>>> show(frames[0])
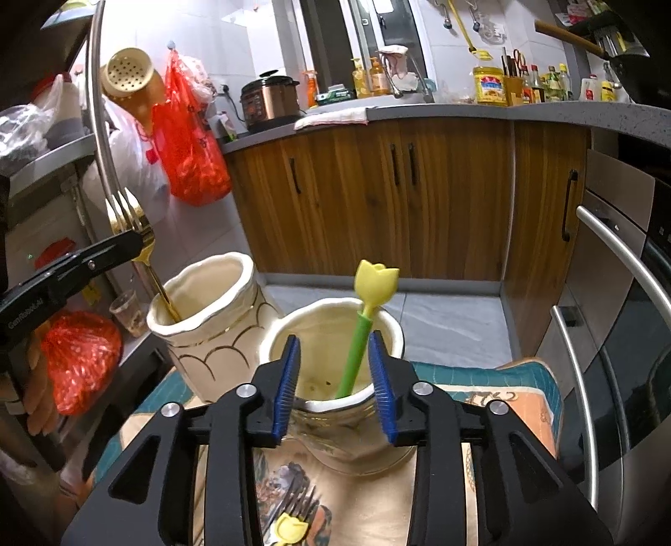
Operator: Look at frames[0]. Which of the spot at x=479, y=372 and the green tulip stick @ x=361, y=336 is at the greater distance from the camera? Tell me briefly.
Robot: That would be the spot at x=479, y=372.
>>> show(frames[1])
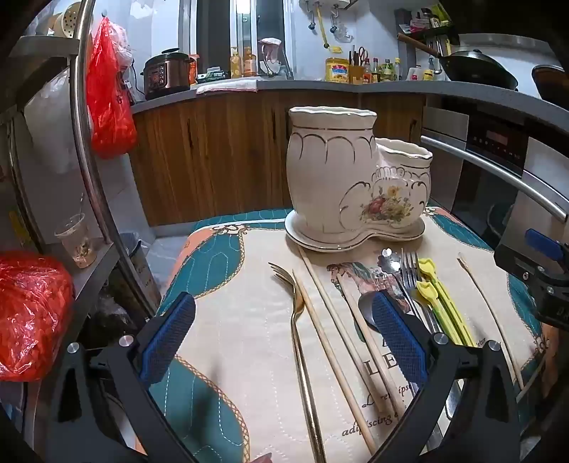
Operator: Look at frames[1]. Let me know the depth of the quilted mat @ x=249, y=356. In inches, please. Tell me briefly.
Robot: The quilted mat @ x=249, y=356 sits about 5.6 inches away.
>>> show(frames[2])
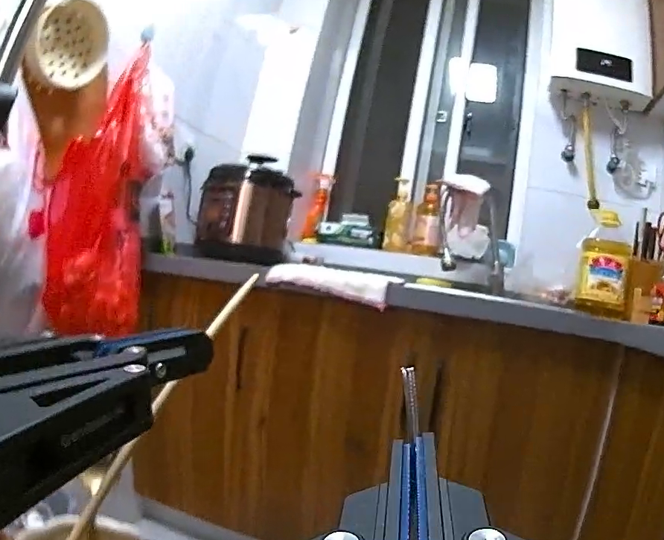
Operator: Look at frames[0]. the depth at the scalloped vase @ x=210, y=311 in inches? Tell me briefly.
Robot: Close to 4.8 inches.
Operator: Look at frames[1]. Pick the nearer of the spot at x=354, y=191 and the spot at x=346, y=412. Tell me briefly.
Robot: The spot at x=346, y=412 is the nearer one.
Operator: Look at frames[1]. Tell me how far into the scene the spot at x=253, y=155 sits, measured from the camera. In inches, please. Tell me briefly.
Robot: 39.8 inches, roughly.
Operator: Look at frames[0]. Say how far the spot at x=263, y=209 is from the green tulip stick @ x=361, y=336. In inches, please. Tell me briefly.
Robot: ~43.0 inches
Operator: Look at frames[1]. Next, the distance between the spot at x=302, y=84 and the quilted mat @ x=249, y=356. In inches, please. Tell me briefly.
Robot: About 40.6 inches, straight-line.
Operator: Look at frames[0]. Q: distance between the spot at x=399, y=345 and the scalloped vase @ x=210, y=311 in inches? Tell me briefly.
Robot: About 3.9 inches.
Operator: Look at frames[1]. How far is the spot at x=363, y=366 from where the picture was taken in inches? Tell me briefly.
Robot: The camera is 5.2 inches from the spot at x=363, y=366.
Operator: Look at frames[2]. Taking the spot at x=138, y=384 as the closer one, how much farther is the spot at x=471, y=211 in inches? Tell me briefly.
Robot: I'd say 45.6 inches.
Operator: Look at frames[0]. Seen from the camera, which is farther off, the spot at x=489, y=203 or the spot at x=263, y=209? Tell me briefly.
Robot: the spot at x=263, y=209
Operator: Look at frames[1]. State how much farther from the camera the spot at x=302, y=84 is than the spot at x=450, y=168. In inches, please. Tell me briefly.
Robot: Something like 14.1 inches.
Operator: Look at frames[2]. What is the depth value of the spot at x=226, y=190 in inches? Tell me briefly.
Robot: About 47.5 inches from the camera.
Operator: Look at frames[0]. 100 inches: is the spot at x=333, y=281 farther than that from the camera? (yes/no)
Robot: No
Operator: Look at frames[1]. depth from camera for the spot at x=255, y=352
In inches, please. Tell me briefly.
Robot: Depth: 5.8 inches.
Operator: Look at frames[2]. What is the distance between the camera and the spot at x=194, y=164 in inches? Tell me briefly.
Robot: Approximately 54.1 inches.
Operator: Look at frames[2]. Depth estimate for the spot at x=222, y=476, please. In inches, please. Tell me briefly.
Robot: Around 42.4 inches.
